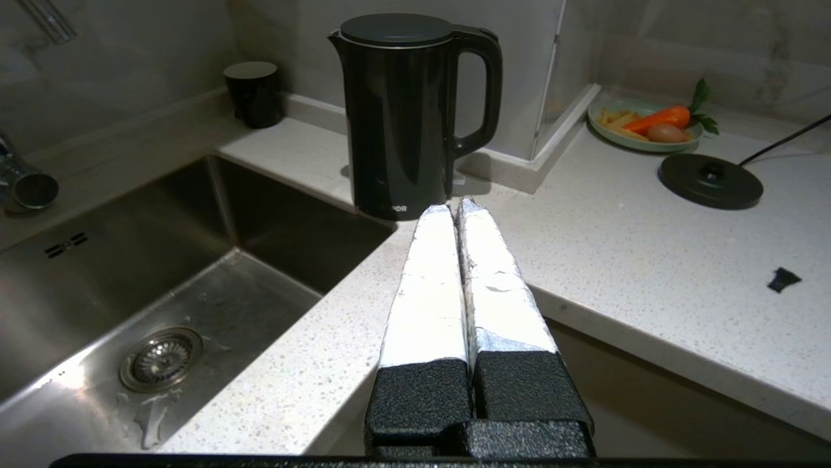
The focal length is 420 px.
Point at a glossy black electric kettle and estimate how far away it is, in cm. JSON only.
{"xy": [406, 114], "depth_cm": 46.2}
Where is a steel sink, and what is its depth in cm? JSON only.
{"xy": [155, 286], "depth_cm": 69.6}
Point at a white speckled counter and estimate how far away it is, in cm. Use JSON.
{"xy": [622, 260], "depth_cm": 51.0}
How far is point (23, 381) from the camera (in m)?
0.58
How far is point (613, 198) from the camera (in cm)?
60.7
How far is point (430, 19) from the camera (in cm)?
46.7
